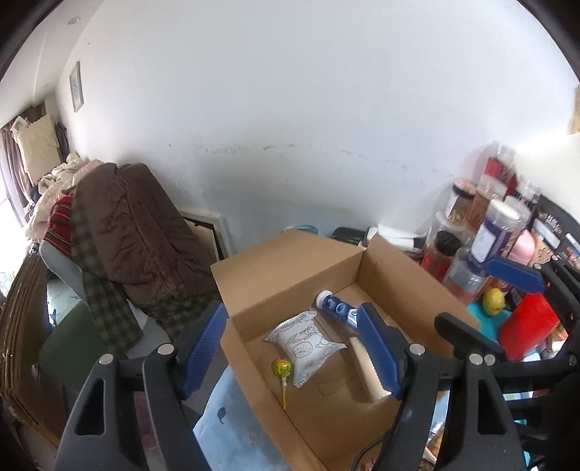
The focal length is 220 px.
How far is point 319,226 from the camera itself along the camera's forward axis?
63.3cm

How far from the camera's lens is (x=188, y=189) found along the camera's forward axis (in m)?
0.792

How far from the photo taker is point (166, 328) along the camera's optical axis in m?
0.609

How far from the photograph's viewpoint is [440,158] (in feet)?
1.205

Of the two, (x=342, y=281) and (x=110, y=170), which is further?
(x=110, y=170)

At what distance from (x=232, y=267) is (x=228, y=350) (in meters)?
0.239

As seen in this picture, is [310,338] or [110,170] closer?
[310,338]

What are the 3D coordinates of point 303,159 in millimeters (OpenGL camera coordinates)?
(36, 214, -527)

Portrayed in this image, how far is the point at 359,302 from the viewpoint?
37.2 cm

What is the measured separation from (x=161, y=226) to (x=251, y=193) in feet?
1.060

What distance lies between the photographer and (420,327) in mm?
283

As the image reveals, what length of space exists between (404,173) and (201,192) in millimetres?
681

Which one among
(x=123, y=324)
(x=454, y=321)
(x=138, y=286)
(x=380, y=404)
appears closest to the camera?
(x=454, y=321)

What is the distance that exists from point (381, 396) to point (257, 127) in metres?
0.618

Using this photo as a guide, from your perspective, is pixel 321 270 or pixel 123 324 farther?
pixel 123 324

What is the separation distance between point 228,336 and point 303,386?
137mm

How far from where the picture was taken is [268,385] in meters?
0.270

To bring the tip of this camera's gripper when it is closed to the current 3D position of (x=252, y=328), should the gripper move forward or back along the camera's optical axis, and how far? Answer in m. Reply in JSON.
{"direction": "forward", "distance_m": 0.178}

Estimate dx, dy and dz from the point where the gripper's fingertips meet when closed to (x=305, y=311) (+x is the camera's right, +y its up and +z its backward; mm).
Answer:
(25, -68, -203)

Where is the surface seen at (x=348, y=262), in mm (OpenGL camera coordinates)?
(95, -27, -345)

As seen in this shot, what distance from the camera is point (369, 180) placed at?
484 mm

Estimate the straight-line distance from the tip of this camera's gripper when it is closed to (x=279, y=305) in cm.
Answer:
18.9

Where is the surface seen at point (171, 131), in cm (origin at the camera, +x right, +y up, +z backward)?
(-42.6, 41.0, -64.5)

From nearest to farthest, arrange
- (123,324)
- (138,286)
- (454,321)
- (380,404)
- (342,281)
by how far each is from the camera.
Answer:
(454,321), (380,404), (342,281), (123,324), (138,286)

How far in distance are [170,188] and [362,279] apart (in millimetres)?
852

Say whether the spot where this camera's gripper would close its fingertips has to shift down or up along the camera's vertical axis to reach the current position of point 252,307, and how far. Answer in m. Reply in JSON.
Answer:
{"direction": "down", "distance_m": 0.046}

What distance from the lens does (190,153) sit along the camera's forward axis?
67.2 cm
